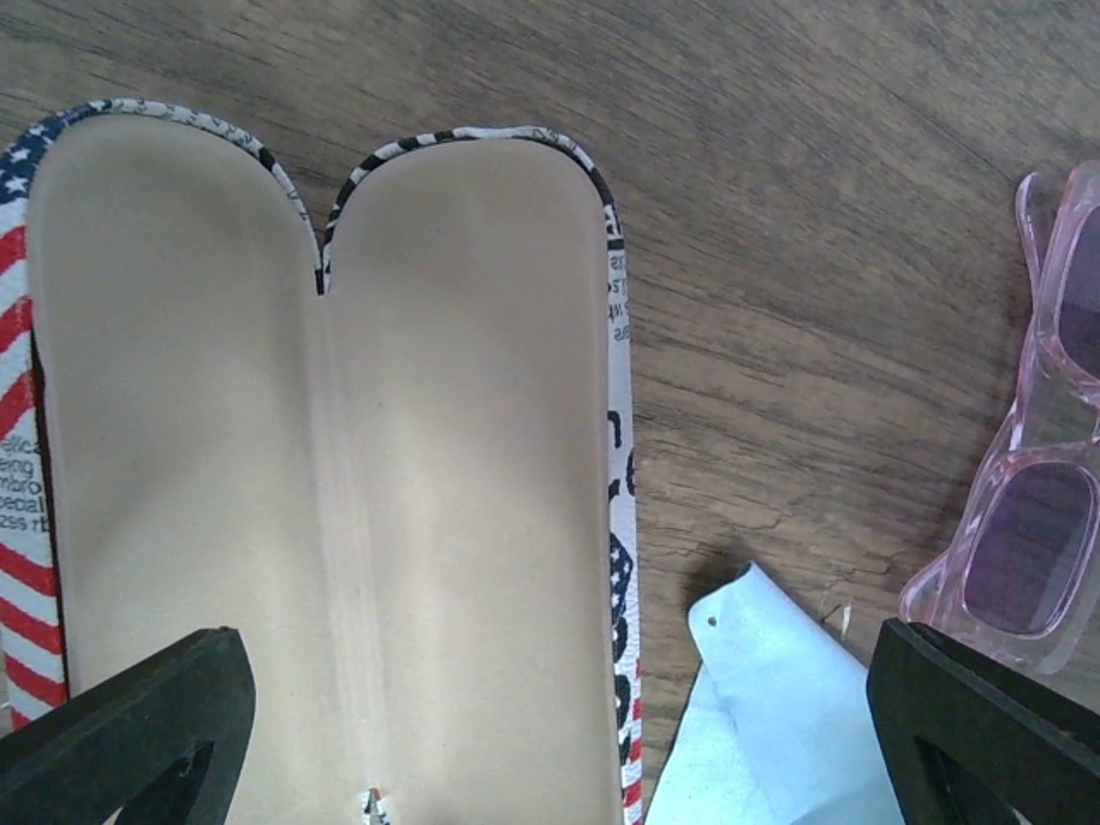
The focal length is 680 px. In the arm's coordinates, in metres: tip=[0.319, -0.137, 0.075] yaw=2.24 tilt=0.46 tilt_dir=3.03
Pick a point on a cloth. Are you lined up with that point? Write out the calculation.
Cloth: at (777, 746)
Spot straight below the gripper: (485, 563)
Offset right in the picture ≈ 0.090 m
Offset up in the picture ≈ -0.072 m
Picture right, in the arm's axes = (cos(yaw), sin(yaw)) = (cos(2.24), sin(2.24)) = (-0.620, 0.784)
Picture up, in the arm's axes = (-sin(yaw), cos(yaw)) = (-0.784, -0.620)
Move = offset right · picture right + offset up · picture up = 0.090 · (-0.620, 0.784) + (-0.072) · (-0.784, -0.620) = (0.001, 0.115) m
Target = tip + move = (0.319, -0.137) + (0.001, 0.115) = (0.320, -0.022) m
Length of the move = √(0.001² + 0.115²) = 0.115 m
Lined up (within 0.02 m)? 0.115 ≥ 0.02, so no
